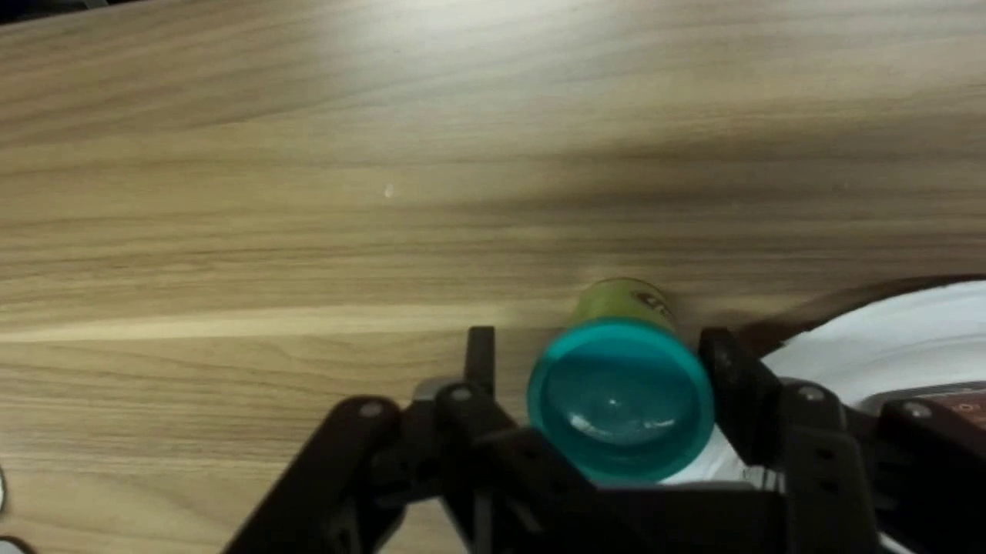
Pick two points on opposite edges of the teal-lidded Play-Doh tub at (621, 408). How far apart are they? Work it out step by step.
Real size: about 5.1 cm
Edge pixels: (566, 329), (696, 456)
Apparent size = sqrt((696 - 566)^2 + (456 - 329)^2) = 182 px
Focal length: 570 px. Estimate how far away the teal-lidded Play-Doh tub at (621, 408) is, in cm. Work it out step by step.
Distance = focal length * real size / apparent size = 570 * 5.1 / 182 = 16.0 cm
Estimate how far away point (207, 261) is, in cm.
23.1
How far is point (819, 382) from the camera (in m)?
0.180
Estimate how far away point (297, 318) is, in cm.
23.1
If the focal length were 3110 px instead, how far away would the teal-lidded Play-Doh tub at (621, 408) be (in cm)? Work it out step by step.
Distance = focal length * real size / apparent size = 3110 * 5.1 / 182 = 87.1 cm
